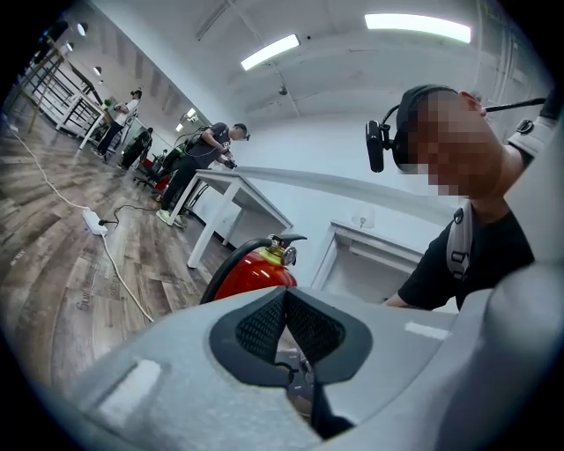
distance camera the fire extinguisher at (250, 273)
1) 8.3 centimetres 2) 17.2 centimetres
2) 17.2 centimetres
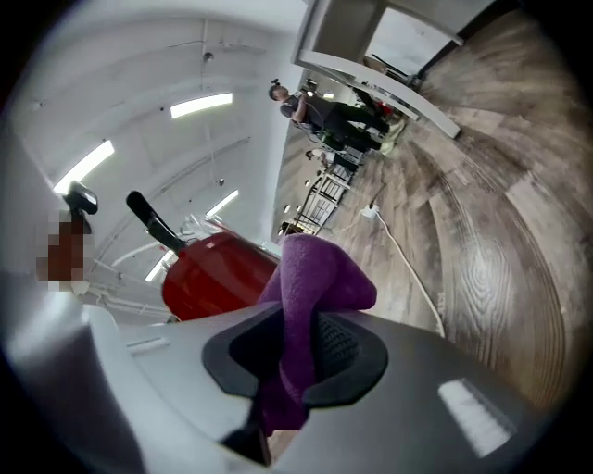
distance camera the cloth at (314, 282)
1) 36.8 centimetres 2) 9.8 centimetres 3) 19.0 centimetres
2) 9.8 centimetres
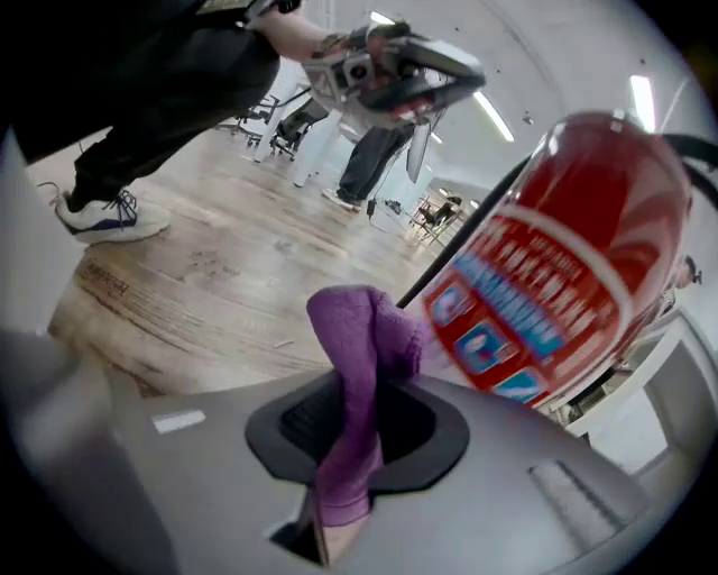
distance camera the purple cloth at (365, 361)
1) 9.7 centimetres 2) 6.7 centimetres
1) 9.7 centimetres
